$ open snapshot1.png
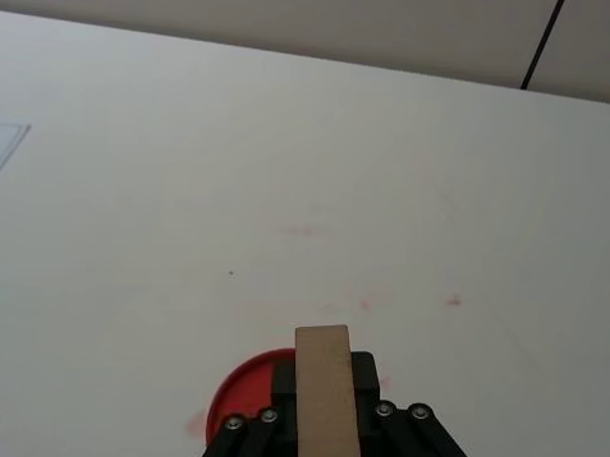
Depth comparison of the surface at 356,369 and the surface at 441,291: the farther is the surface at 441,291.
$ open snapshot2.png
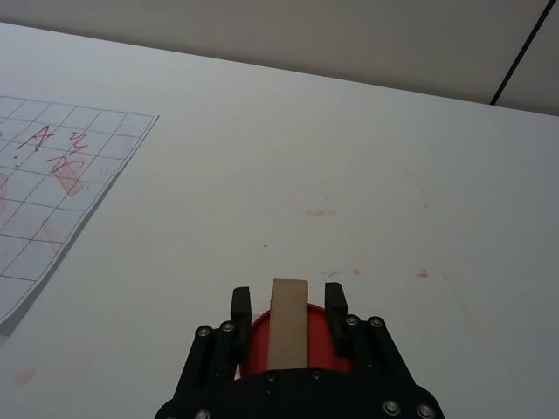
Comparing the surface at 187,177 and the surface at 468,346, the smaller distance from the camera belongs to the surface at 468,346.
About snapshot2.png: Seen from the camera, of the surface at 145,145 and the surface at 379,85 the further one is the surface at 379,85.
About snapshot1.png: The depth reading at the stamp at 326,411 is 5.6 inches.
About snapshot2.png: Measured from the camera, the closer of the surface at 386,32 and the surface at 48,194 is the surface at 48,194.
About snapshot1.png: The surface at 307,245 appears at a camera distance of 10.8 inches.
